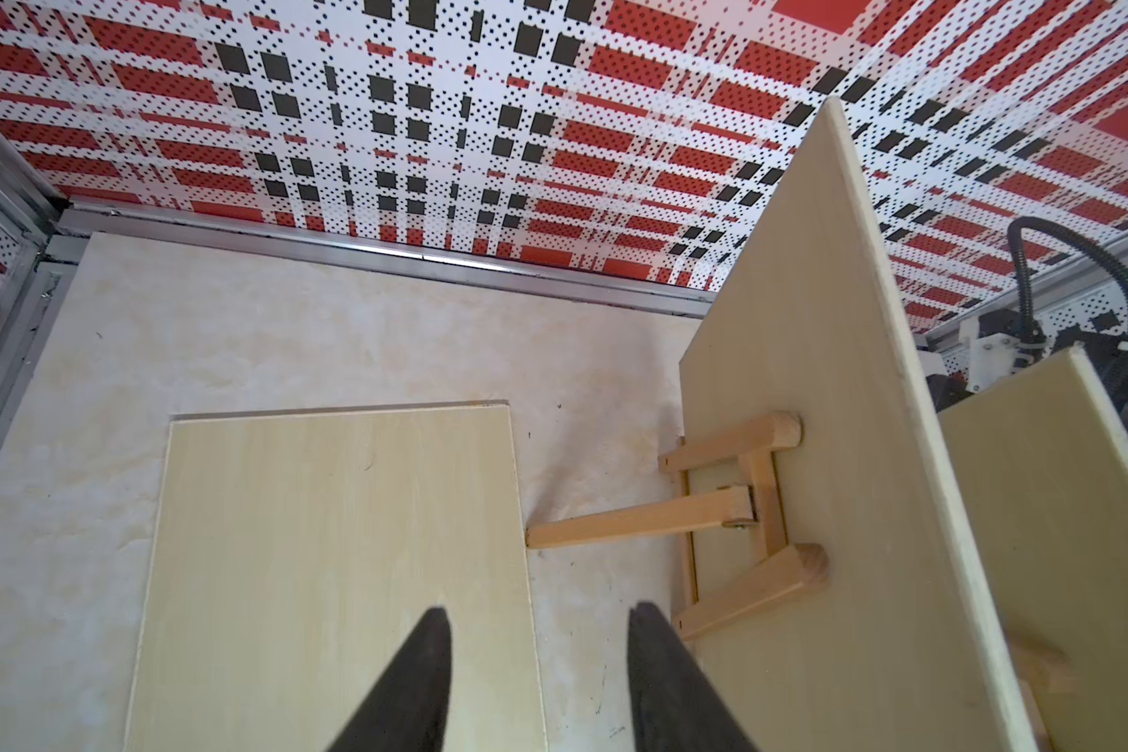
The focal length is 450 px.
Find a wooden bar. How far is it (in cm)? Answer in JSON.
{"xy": [680, 515], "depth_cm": 29.4}
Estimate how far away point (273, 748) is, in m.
0.330
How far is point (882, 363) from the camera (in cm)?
18.6
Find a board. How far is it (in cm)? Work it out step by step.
Position in the image: (332, 523)
Edges: (148, 593), (528, 593)
Size in the image = 528 - 148 = 380 px
Physical size ≈ 30.0 cm
Distance = focal length · physical size / size in the image = 450 · 30.0 / 380 = 35.5 cm
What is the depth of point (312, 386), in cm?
43.3
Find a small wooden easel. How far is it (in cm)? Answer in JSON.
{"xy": [792, 568], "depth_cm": 22.4}
